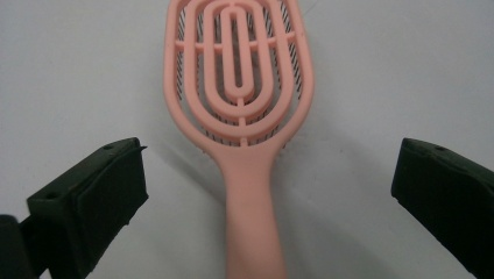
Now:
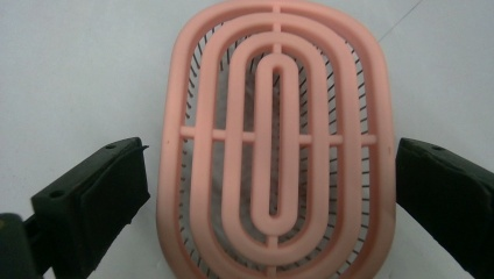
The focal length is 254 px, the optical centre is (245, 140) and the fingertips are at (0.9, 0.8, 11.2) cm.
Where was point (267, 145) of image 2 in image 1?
[230, 50]
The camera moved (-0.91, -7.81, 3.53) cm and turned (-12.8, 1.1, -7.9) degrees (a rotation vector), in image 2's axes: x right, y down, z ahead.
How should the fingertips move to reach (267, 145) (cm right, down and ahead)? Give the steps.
Same point in image 1: (230, 50)
Lens distortion: small
Without the rotation = (230, 50) rotated by (12.8, -1.1, 7.9) degrees = (241, -22)
Parallax in y = -22 - 145 = -167 px
Pixels from centre = -22 - 140 = -162 px
Depth = (focal length * move down - pixels from centre * move ahead) / parallax = (254 * (-7.81) - (-162) * 3.53) / (-167) = (-1983.74 - (-571.86)) / (-167) = -1411.88 / (-167) = 8.5 cm
Right of the camera = (x - centre x) * depth / focal length = (267 - 245) * 8.5 / 254 = 0.7 cm
Down from the camera = (y - centre y) * depth / focal length = (145 - 140) * 8.5 / 254 = 0.2 cm
From the fingertips = (right, down, depth) - fingertips = (0.7, 0.2, 8.5) - (0.9, 0.8, 11.2) = (-0.2, -0.6, -2.7) cm
Would the fingertips close on that exact spot? maybe
